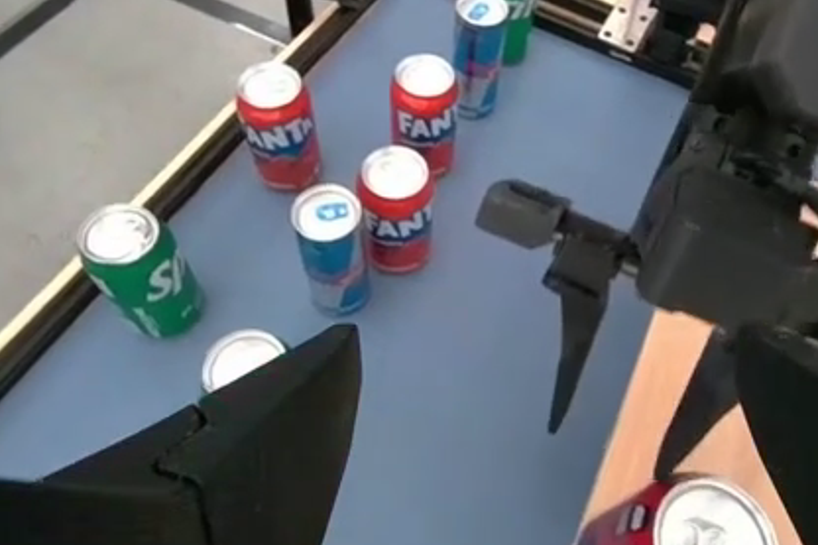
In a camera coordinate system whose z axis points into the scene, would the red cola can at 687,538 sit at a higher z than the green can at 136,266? no
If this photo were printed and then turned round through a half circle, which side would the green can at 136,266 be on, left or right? right
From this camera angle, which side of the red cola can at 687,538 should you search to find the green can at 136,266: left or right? left
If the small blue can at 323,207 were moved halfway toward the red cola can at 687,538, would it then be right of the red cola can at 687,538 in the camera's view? no
